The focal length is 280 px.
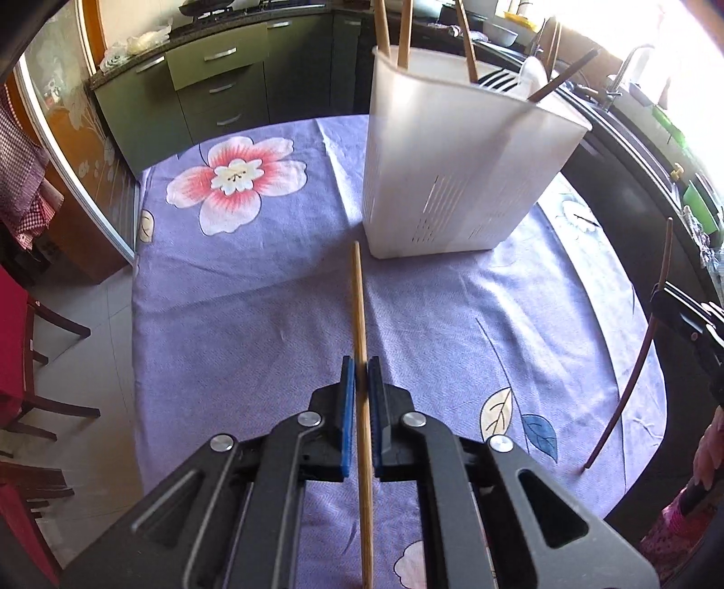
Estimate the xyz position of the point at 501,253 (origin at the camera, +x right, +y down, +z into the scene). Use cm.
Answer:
(14.1, -4.4, 24.9)

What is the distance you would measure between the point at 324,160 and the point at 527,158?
218 mm

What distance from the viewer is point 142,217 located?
9.33 inches

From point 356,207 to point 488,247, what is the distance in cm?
13.2

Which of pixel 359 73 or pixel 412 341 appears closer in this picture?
pixel 412 341

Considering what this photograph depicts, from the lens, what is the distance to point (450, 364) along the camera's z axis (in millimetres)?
197

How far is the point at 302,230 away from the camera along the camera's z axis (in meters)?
0.239

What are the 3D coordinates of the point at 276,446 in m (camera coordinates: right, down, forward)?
(-0.023, 0.041, 0.066)

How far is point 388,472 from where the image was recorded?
0.216 ft

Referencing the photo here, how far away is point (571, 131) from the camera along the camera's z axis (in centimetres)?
11.1

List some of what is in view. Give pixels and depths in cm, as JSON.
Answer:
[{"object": "white utensil holder", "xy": [453, 181], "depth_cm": 15.4}, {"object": "light bamboo chopstick", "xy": [359, 299], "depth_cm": 14.2}, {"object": "table", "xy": [235, 290], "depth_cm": 20.9}]

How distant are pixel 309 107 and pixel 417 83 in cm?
172.8

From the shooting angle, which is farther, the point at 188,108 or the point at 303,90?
the point at 303,90

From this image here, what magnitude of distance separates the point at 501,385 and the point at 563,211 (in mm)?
277

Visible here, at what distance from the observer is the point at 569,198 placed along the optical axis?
1.034ft

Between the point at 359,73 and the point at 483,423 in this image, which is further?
the point at 359,73

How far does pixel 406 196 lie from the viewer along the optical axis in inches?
6.37

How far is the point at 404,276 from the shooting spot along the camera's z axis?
8.91 inches
